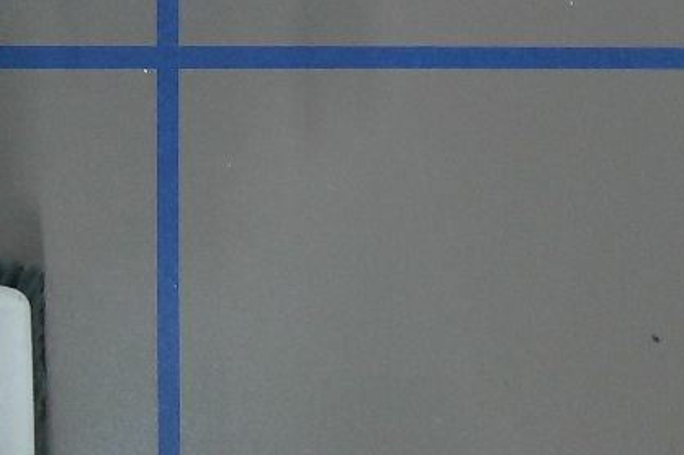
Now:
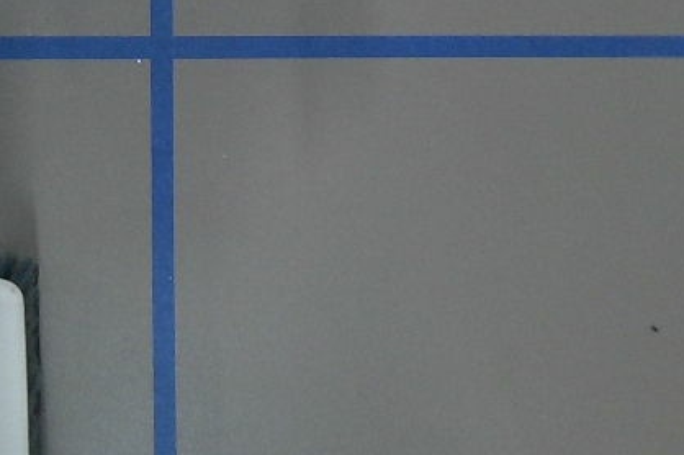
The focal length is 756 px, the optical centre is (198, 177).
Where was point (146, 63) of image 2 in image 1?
[152, 72]
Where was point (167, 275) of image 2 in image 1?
[172, 283]
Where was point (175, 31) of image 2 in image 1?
[181, 41]
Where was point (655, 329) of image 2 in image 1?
[656, 339]
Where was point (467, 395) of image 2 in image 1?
[469, 404]
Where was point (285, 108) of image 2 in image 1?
[290, 118]
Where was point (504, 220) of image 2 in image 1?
[507, 230]
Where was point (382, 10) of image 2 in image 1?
[386, 21]
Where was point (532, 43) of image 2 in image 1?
[535, 54]
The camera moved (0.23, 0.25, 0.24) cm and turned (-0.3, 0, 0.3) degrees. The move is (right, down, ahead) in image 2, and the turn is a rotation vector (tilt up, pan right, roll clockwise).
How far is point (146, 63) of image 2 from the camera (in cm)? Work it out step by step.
Match in image 1: (152, 72)
Lens distortion: small
Corrected for the turn = (152, 72) rotated by (0.3, 0, -0.3) degrees = (151, 68)
Shift in x = 151 - 146 = 5 px, too small to triangulate
Estimated depth ≈ 33.3 cm
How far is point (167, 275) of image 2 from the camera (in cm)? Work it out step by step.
Match in image 1: (172, 283)
Lens distortion: small
Corrected for the turn = (172, 283) rotated by (0.3, 0, -0.3) degrees = (173, 279)
Shift in x = 173 - 167 = 6 px, too small to triangulate
Estimated depth ≈ 33.9 cm
